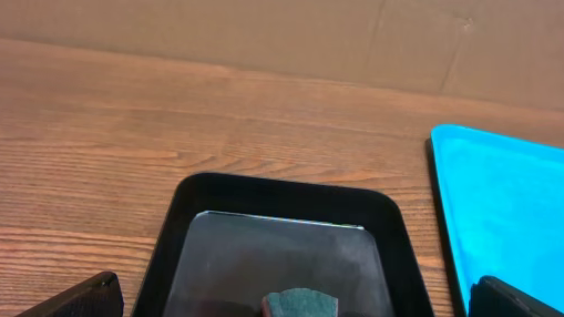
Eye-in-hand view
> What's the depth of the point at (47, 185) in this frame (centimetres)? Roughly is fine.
33 centimeters or so.
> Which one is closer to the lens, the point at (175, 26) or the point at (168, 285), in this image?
The point at (168, 285) is nearer the lens.
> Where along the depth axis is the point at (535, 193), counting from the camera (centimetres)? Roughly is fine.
Depth: 41 centimeters.
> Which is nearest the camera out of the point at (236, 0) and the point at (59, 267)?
The point at (59, 267), I think.
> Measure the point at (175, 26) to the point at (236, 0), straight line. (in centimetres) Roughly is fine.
~10 centimeters
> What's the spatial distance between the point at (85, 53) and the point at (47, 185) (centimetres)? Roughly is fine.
Roughly 31 centimeters in a straight line.
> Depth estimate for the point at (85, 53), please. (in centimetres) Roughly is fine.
The point at (85, 53) sits about 56 centimeters away.
